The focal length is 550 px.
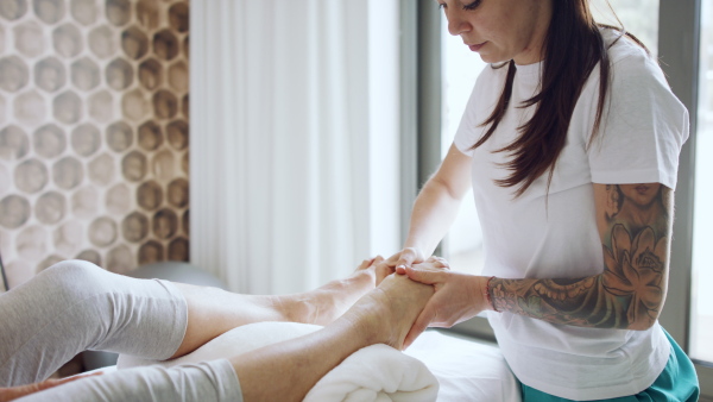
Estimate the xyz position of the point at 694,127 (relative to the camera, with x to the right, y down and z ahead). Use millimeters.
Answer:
(886, -192, 1440)

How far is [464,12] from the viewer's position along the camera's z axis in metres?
1.00

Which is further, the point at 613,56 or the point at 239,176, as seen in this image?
the point at 239,176

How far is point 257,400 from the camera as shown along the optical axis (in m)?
0.81

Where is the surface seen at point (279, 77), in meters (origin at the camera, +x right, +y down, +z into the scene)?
(-0.28, -0.46, 2.04)

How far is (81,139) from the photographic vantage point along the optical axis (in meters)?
2.19

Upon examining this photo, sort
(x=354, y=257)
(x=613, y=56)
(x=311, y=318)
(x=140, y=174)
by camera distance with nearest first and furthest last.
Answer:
(x=613, y=56)
(x=311, y=318)
(x=354, y=257)
(x=140, y=174)

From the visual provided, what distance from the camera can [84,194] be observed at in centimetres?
222

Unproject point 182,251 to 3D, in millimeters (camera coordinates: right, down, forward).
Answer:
(-810, 235, 2557)

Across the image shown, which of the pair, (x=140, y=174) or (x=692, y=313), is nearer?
(x=692, y=313)

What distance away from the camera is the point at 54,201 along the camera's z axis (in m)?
2.14

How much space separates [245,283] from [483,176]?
1.43 meters

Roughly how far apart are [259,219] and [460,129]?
1.12 m

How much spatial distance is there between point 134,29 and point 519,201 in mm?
1933

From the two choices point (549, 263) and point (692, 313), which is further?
point (692, 313)

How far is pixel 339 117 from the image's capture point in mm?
1931

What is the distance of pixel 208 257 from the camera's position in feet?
7.92

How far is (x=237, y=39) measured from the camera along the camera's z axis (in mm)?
2180

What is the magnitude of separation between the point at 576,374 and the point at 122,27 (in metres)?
2.15

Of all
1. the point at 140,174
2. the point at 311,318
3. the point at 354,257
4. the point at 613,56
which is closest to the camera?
the point at 613,56

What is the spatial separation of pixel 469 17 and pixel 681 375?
78 centimetres

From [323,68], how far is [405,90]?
0.30 meters

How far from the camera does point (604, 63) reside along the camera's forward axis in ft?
2.95
